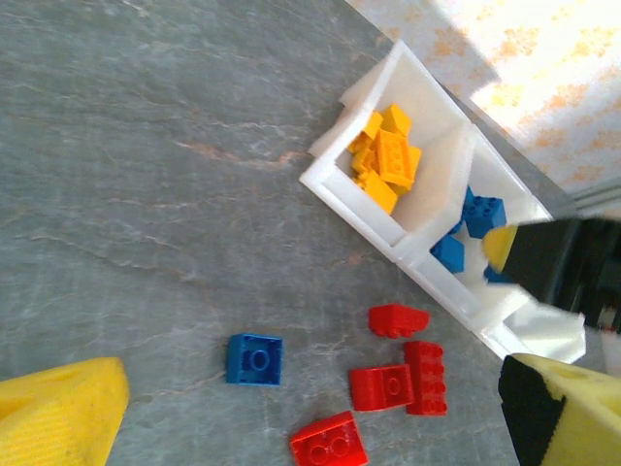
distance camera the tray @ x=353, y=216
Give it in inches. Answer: 13.0 inches.
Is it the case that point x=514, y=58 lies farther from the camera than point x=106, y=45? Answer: Yes.
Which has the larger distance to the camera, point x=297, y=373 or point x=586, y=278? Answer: Point x=297, y=373.
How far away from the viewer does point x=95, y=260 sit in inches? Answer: 9.2 inches.
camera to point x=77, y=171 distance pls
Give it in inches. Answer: 9.5 inches.
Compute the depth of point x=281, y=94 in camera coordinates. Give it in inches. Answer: 14.5 inches.
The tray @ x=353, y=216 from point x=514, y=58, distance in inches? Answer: 16.9 inches.
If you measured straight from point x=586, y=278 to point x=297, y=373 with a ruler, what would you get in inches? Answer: 8.0 inches.
